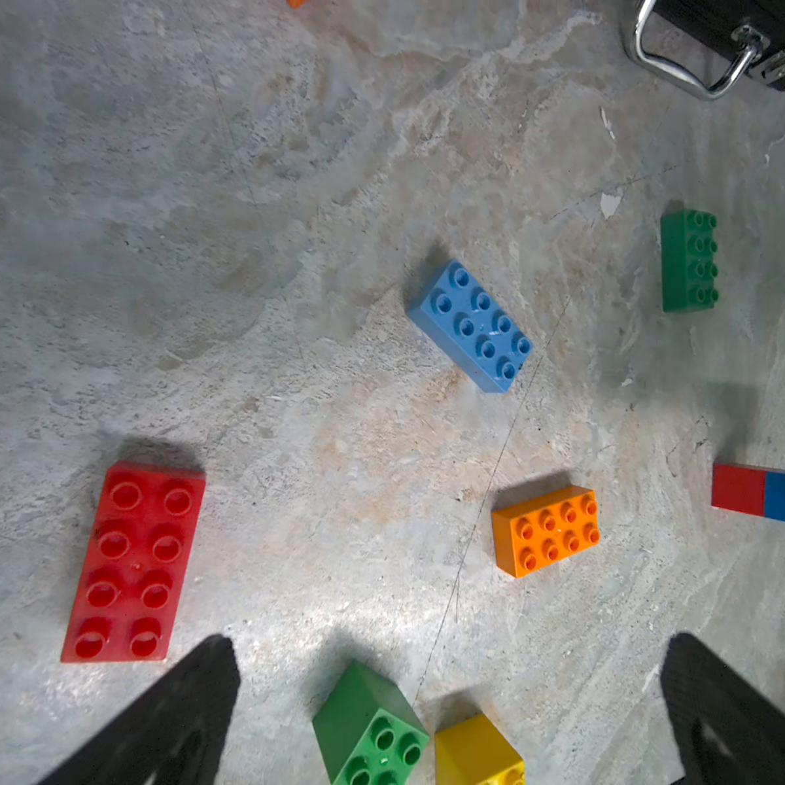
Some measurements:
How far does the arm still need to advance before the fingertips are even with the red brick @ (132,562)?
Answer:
Approximately 5.5 centimetres.
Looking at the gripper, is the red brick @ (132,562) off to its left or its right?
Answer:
Left!
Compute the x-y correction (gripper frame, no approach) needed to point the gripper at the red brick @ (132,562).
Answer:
Left: 11.4 centimetres, down: 3.2 centimetres.
